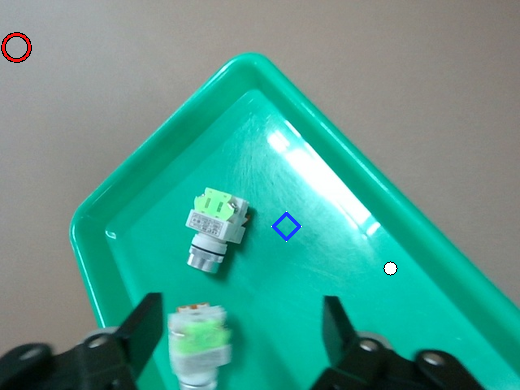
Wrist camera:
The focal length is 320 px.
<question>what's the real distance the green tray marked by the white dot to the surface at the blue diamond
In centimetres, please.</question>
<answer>Roughly 8.0 centimetres.</answer>
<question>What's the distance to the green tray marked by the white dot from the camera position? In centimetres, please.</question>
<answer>Roughly 20.9 centimetres.</answer>
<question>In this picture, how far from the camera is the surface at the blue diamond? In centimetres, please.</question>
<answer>Roughly 24.5 centimetres.</answer>
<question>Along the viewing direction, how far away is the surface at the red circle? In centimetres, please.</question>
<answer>Roughly 48.6 centimetres.</answer>
